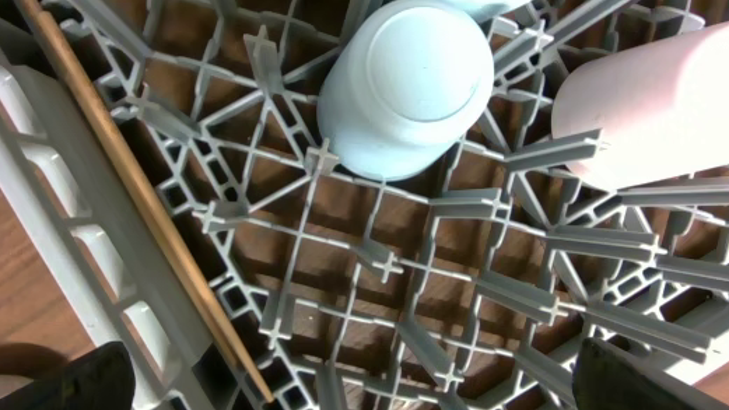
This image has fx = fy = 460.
Input: The spot at column 519, row 104 further away than the spot at column 161, row 343?
Output: Yes
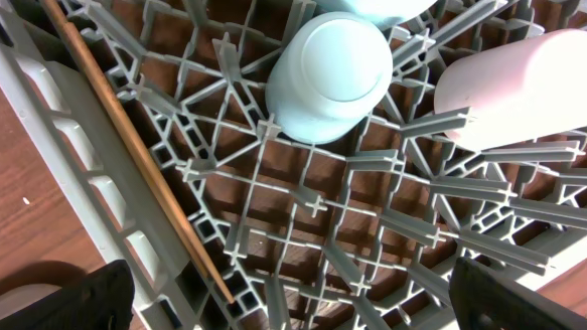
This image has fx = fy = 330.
Input: The spot at column 523, row 145 further away than the spot at column 362, row 106?
Output: Yes
